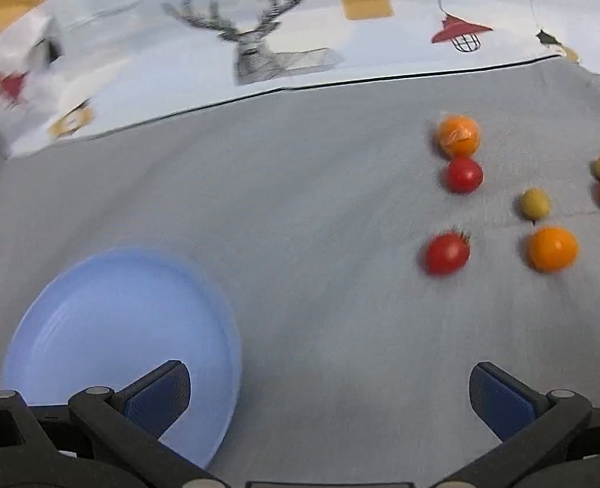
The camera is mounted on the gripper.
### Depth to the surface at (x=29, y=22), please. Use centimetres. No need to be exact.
~41cm

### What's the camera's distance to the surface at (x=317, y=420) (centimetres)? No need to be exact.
~25cm

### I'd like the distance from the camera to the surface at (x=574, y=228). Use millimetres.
~301mm

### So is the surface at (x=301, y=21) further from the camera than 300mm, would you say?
Yes

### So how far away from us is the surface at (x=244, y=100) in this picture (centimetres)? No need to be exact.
~44cm

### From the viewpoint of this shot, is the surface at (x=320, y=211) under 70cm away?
Yes

